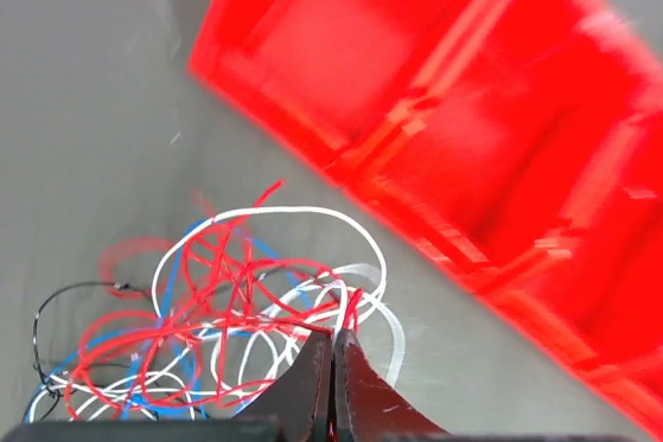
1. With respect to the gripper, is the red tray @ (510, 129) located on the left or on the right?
right
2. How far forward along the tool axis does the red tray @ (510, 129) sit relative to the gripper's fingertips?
25.0 centimeters
